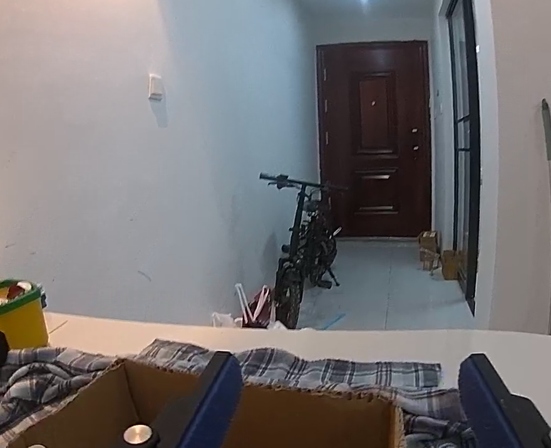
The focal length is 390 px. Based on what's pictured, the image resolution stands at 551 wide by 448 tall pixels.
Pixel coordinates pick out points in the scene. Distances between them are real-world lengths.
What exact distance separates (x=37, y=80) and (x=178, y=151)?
762 millimetres

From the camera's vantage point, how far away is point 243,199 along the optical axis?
2.203 m

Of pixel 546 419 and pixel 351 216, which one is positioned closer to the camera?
pixel 546 419

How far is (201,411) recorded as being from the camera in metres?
0.087

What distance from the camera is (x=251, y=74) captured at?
2286mm

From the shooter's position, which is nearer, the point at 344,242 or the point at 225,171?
the point at 225,171

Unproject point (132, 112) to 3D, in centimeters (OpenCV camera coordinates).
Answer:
(-50.9, -38.9, 124.6)

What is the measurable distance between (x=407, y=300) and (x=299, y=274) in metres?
0.855

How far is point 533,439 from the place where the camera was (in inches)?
2.46

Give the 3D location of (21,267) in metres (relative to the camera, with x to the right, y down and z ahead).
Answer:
(-0.646, 0.090, 0.810)

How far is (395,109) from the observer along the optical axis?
381.0 centimetres

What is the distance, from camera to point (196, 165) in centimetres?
170.3

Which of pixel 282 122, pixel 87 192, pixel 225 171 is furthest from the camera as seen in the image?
pixel 282 122

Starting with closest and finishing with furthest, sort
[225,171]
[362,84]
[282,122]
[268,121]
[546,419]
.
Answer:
1. [546,419]
2. [225,171]
3. [268,121]
4. [282,122]
5. [362,84]

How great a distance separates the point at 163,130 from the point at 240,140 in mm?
754

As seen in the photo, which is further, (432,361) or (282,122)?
(282,122)

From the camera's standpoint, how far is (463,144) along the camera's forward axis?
2453mm

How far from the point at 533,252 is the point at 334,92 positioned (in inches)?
124.25

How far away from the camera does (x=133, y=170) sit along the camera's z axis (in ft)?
4.190

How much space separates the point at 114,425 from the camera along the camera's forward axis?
243 millimetres

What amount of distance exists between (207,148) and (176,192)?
347 mm

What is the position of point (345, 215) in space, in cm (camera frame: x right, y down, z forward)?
(76.3, -9.8, 414.7)

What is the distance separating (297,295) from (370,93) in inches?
106.98
